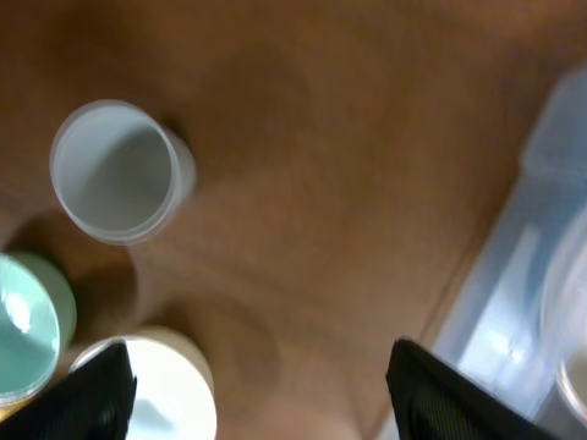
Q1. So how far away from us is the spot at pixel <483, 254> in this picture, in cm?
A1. 31.8 cm or so.

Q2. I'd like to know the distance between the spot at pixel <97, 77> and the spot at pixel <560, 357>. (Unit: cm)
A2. It comes to 42.9 cm.

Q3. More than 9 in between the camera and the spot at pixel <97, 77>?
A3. yes

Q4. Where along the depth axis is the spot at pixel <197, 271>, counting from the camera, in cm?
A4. Looks like 32.3 cm.

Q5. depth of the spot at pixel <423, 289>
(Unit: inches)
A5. About 12.7 in.

